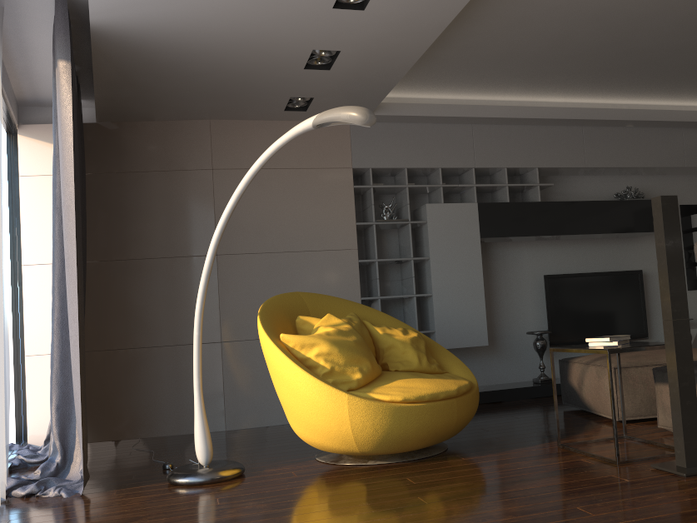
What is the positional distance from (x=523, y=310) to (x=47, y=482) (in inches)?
175

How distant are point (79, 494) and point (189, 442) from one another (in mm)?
1534

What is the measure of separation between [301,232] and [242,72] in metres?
1.57

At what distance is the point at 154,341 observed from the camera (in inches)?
232

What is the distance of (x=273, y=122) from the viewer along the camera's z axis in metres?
6.18

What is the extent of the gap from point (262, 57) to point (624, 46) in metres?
2.67

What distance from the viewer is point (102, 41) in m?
4.39

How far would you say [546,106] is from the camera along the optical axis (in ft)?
21.8

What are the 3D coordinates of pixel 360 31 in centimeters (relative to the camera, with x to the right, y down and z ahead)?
(7, -137, 438)

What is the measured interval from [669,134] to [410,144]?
2.72 meters

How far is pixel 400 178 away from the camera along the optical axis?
21.5ft

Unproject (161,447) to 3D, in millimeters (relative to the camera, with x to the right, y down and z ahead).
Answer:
(-1301, 1305, 5256)

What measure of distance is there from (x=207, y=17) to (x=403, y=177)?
2.73 m

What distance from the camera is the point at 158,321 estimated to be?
5.90 metres

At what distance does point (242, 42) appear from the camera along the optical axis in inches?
177

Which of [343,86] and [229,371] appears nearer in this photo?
[343,86]

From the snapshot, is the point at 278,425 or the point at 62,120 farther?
the point at 278,425

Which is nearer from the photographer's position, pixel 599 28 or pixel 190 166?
pixel 599 28

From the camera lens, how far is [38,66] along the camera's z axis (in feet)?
17.3

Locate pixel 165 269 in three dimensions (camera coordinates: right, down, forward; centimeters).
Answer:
(-144, 6, 594)

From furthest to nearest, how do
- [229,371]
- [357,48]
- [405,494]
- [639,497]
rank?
[229,371], [357,48], [405,494], [639,497]

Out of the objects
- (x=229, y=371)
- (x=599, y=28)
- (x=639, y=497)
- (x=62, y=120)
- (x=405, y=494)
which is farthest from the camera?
(x=229, y=371)

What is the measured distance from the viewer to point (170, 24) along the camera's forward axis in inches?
165
